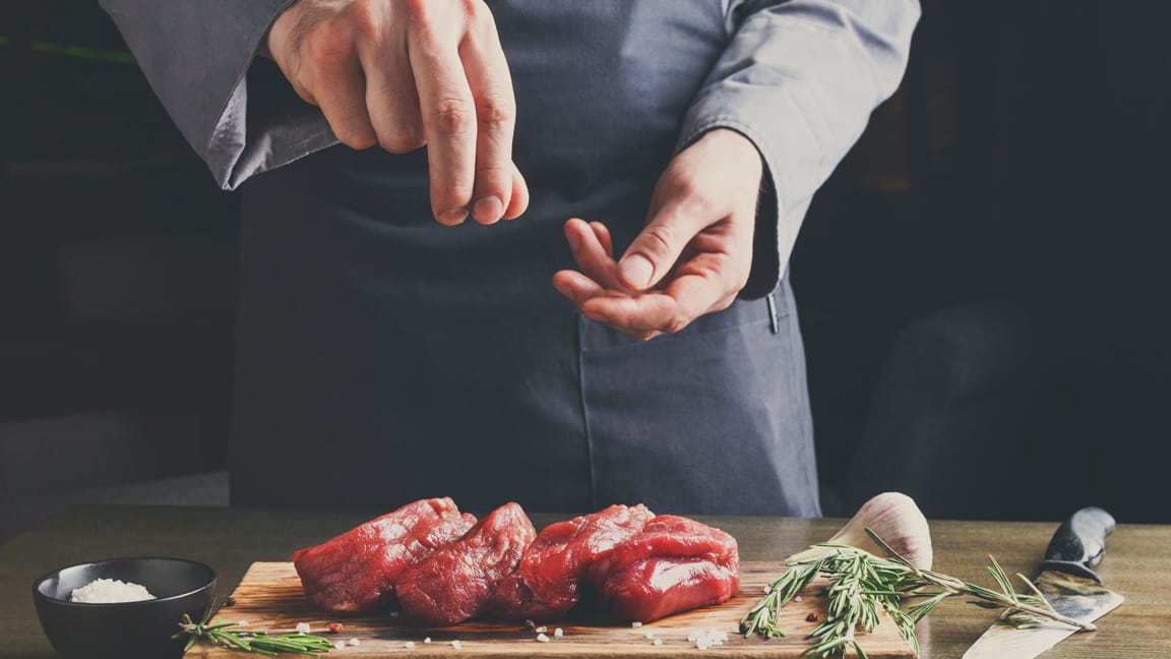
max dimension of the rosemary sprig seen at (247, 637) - 0.081 metres
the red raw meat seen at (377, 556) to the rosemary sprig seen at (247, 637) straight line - 0.084 metres
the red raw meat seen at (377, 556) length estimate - 0.101 metres
